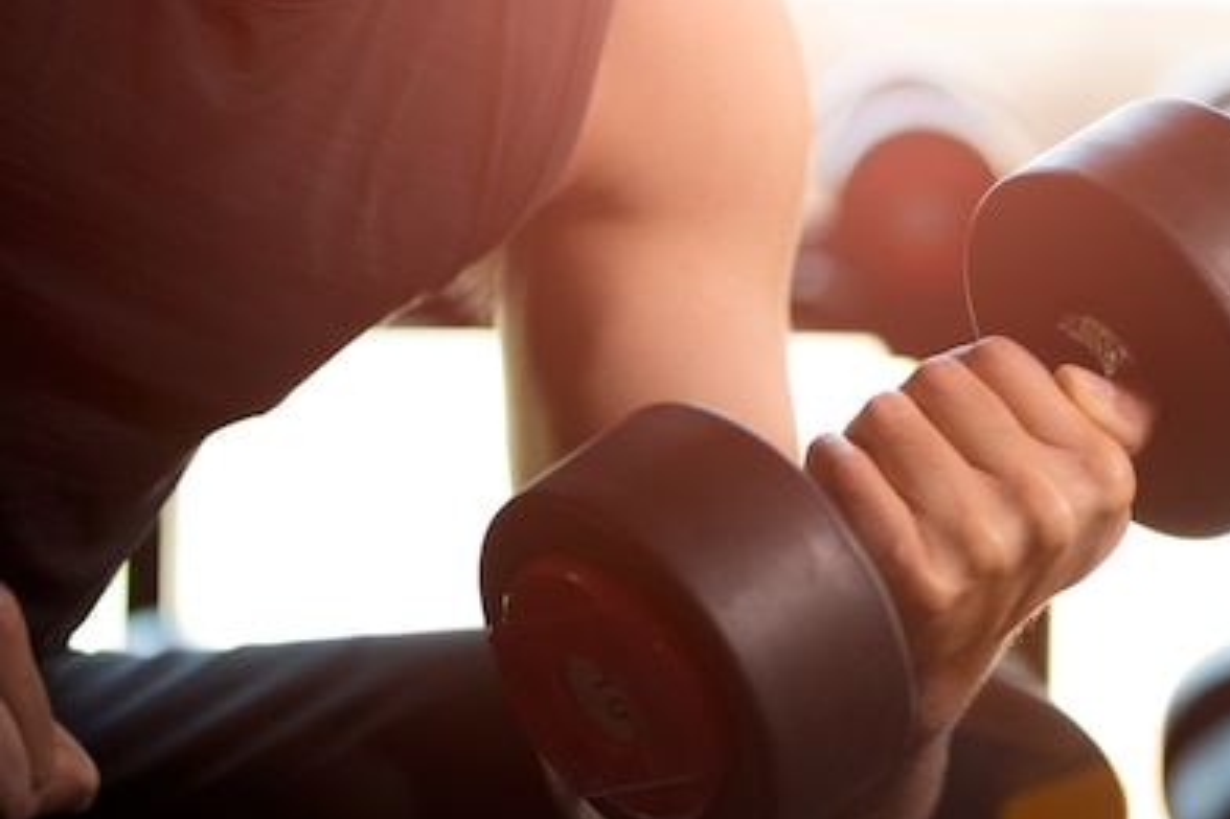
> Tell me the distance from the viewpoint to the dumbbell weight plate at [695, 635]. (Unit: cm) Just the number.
98.2
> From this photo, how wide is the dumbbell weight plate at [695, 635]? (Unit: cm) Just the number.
13.5
